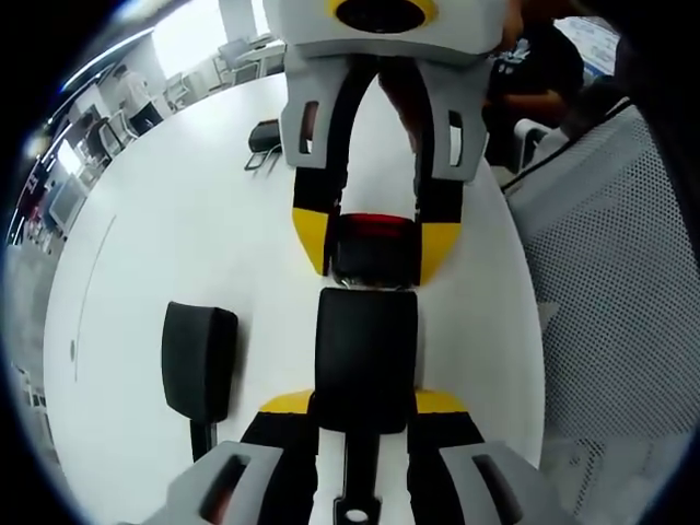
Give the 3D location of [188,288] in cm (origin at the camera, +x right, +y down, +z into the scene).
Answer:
(-13.7, 0.9, 15.0)

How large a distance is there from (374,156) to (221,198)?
0.499 ft

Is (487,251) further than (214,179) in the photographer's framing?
No

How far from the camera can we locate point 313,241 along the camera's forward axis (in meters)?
0.130

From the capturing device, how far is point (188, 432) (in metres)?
0.106

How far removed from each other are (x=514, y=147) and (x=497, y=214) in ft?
1.793

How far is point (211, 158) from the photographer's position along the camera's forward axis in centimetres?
21.6

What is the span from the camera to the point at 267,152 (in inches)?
8.10

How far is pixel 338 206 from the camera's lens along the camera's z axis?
0.127 meters

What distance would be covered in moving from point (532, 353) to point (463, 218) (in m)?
0.119

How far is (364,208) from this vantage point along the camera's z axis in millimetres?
173

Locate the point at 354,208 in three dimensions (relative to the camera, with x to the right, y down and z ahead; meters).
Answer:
(-0.003, -0.053, 0.173)

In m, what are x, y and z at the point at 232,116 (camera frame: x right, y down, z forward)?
(-0.203, -0.257, 0.264)

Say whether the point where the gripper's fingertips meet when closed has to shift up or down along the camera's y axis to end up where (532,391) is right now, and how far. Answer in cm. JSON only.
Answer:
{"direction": "down", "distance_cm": 2.2}

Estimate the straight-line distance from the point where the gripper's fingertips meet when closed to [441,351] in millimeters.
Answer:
51

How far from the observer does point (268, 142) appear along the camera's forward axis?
0.651ft

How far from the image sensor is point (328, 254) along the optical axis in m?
0.139

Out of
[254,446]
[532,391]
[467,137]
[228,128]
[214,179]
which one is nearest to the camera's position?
[254,446]

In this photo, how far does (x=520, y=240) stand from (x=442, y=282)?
9.1cm

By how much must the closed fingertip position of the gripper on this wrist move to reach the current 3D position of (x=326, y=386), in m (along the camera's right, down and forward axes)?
(-0.019, -0.007, -0.015)

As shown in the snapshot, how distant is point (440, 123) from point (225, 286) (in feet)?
0.557

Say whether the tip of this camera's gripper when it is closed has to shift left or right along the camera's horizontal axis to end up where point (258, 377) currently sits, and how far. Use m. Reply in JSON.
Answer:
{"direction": "left", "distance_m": 0.067}

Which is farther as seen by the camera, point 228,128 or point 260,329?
point 228,128

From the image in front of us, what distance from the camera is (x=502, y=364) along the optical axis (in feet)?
0.412

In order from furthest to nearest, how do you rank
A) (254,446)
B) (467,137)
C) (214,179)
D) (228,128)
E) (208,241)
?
(228,128) → (214,179) → (208,241) → (467,137) → (254,446)

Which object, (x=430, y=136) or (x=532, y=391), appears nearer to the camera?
(x=430, y=136)

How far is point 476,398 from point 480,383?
10 millimetres
